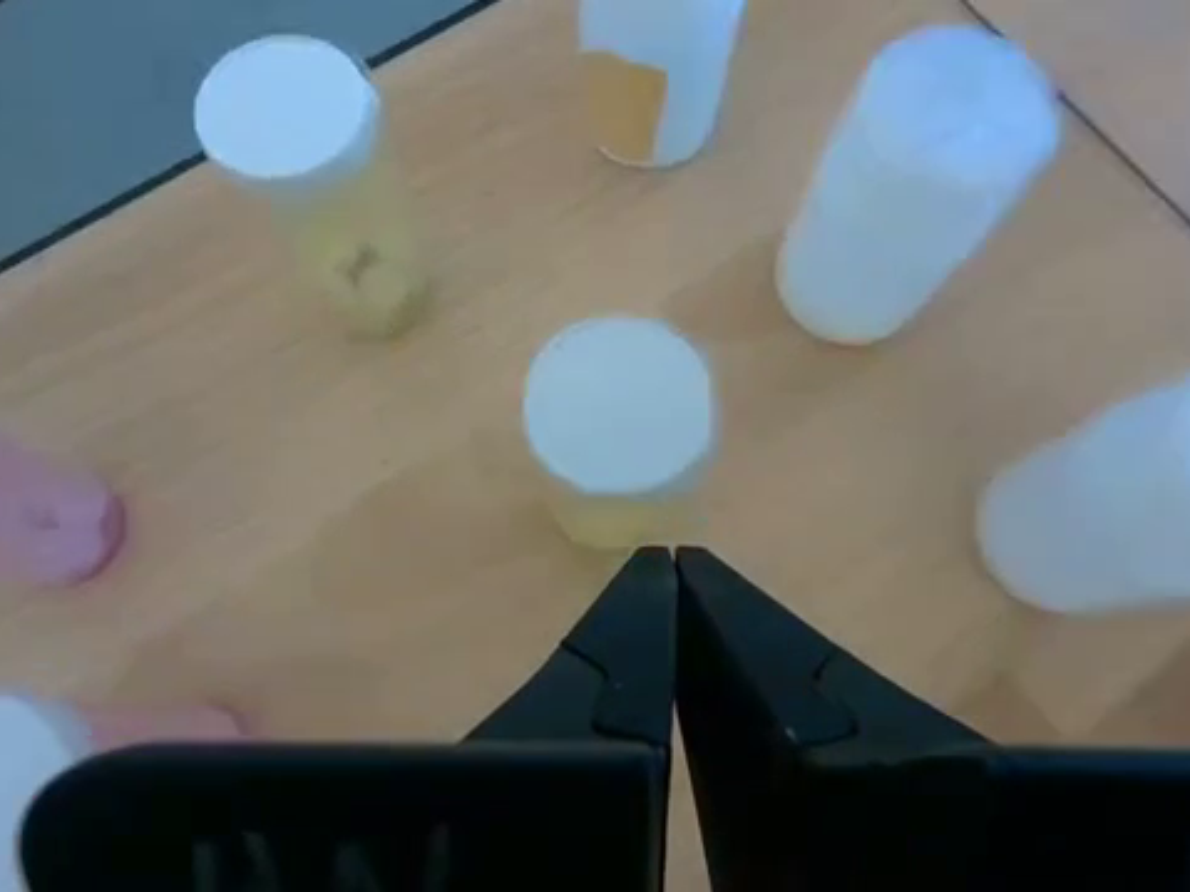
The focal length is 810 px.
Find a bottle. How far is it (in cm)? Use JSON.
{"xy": [945, 137], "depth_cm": 12.6}
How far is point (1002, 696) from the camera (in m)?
0.203
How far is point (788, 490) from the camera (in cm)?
17.0
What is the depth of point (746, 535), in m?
0.168
